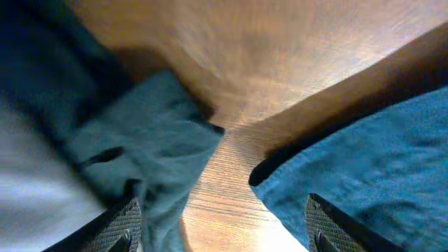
You point straight at the cloth at <95, 113> after moving 6.7 cm left and 2.6 cm up.
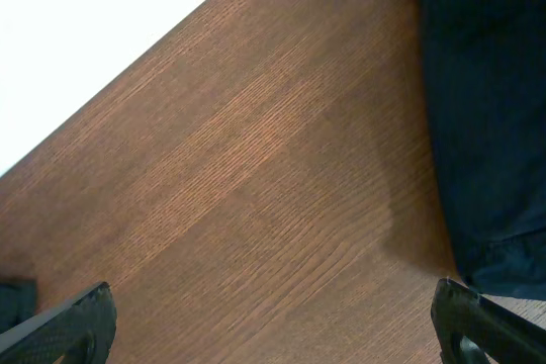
You point straight at the navy cloth at <512, 49> after moving 17.3 cm right and 5.5 cm up.
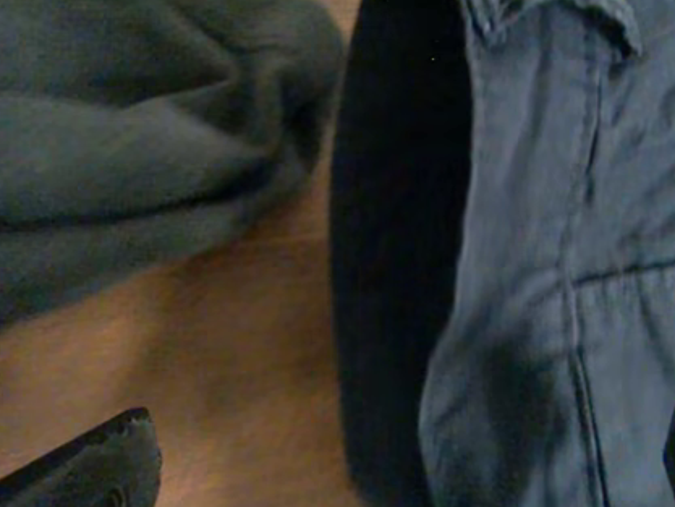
You point straight at the dark garment at <117, 80> after moving 7.3 cm left and 5.3 cm up.
